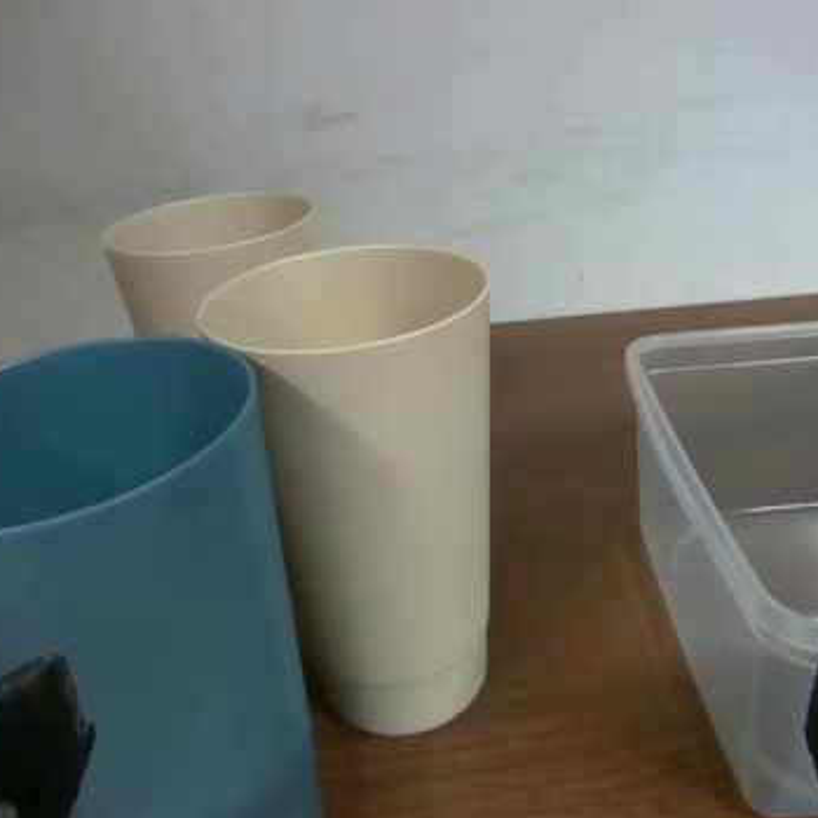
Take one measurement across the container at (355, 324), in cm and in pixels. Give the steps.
Actual span: about 18.2 cm
Opposite edges: (325, 251), (472, 698)
Span in pixels = sqrt((472 - 325)^2 + (698 - 251)^2) = 471 px
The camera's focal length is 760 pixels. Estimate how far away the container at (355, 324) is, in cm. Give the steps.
Depth = focal length * actual span / span in pixels = 760 * 18.2 / 471 = 29.4 cm
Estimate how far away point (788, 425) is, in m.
0.366
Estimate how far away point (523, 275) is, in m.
0.633
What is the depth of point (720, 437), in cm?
36.8
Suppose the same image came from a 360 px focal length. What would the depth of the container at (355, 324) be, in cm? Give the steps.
Depth = focal length * actual span / span in pixels = 360 * 18.2 / 471 = 13.9 cm
